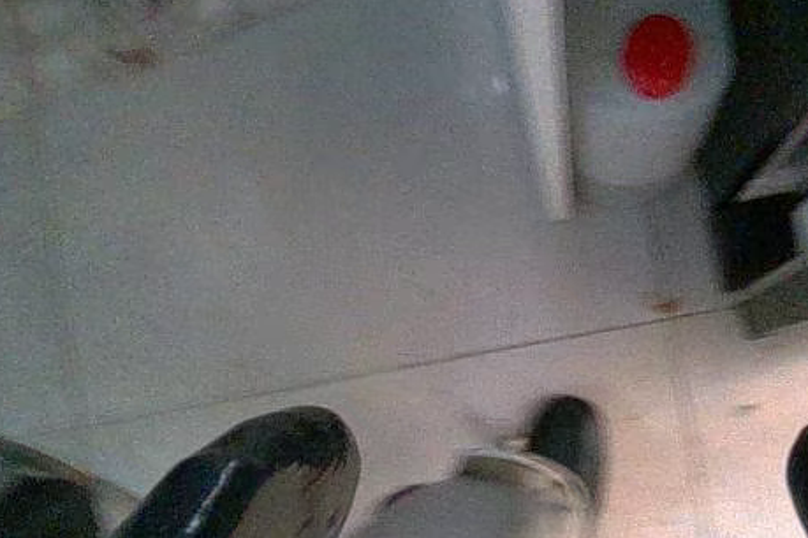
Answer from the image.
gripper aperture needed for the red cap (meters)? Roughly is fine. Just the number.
0.04
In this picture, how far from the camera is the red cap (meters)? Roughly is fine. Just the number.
0.40
